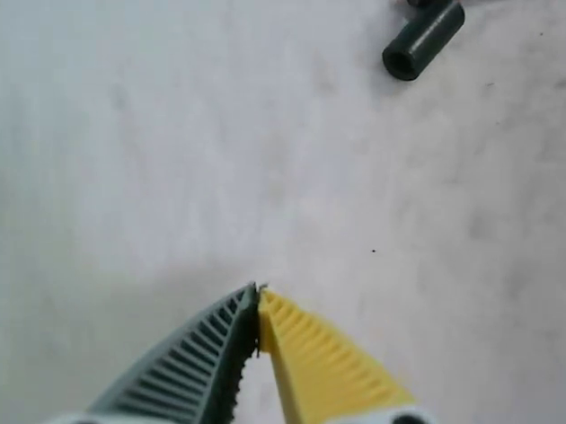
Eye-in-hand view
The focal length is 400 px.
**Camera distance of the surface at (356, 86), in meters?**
0.170 m or so.

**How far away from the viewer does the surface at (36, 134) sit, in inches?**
Estimated at 6.5 in.

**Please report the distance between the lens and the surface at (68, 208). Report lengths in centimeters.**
It's 15.7 cm away.

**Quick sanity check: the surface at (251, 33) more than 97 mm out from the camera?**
Yep.

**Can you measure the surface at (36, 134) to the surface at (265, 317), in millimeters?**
Just about 124 mm.

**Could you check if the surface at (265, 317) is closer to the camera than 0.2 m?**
Yep.

